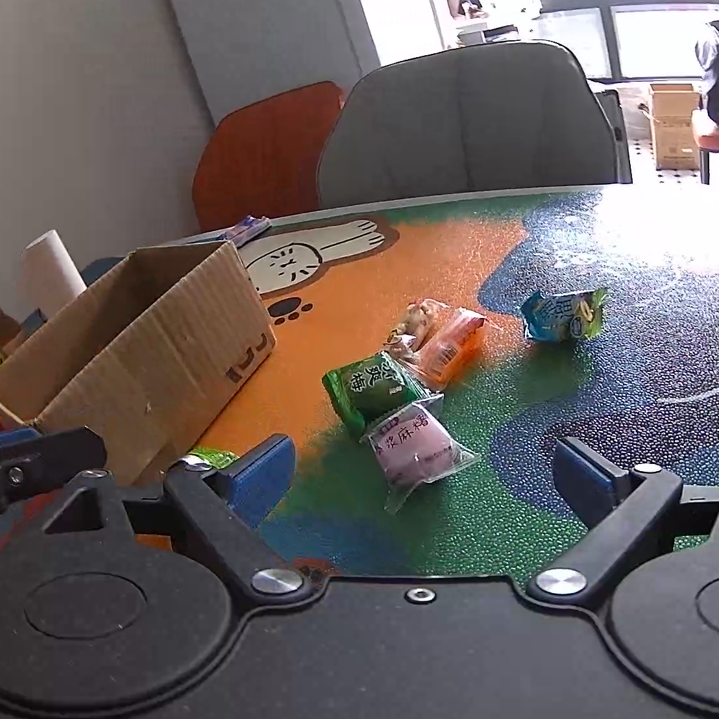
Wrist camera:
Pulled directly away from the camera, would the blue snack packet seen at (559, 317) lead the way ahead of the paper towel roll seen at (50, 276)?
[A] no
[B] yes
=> A
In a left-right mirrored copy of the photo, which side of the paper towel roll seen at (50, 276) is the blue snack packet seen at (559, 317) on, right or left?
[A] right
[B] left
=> B
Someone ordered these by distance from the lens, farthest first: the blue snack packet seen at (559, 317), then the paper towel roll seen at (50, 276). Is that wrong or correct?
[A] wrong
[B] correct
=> A
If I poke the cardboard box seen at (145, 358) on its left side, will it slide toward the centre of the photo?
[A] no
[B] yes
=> B
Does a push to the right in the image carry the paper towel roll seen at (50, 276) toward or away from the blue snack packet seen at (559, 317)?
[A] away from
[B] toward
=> B
